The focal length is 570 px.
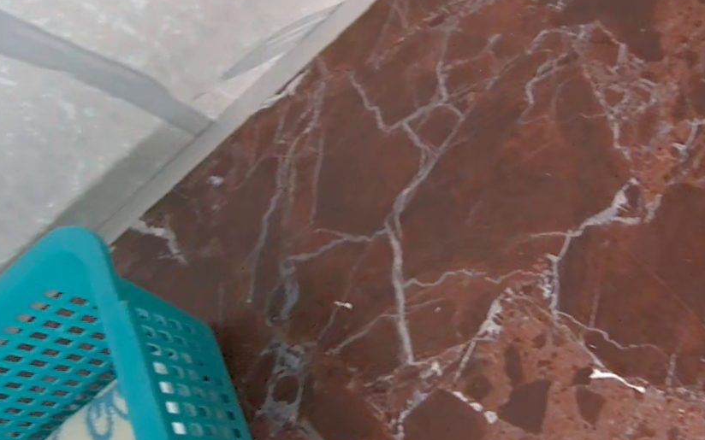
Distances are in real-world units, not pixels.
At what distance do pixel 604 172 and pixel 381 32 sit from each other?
0.606ft

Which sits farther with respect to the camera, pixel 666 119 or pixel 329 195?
pixel 329 195

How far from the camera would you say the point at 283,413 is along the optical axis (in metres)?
0.38

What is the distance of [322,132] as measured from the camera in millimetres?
410

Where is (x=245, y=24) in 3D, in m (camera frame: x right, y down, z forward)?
(-0.072, -0.133, 0.440)

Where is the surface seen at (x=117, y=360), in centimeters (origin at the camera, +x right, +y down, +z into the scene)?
(-10.2, 6.0, 30.9)

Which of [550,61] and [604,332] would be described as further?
[550,61]

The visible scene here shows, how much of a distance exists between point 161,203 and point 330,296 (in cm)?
16.8

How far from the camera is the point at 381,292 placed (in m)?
0.36

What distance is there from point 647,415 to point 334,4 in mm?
346

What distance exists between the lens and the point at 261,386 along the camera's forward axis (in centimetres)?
39.4

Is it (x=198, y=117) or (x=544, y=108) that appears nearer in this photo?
(x=544, y=108)

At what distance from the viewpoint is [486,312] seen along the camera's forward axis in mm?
320

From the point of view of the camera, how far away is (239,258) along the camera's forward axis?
0.42m

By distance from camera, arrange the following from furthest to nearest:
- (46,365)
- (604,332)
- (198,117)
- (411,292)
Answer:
(198,117), (46,365), (411,292), (604,332)

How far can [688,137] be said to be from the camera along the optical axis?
10.84 inches

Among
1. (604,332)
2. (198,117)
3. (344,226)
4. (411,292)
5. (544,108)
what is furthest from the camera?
(198,117)

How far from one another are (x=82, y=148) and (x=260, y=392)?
21.5cm

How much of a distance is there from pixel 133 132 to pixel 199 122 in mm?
45

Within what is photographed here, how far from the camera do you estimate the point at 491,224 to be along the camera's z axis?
0.33m

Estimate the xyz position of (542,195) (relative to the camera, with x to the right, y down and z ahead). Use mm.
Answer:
(109, -13, 315)

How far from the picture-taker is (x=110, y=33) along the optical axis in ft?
1.35

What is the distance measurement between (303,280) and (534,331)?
0.16 metres
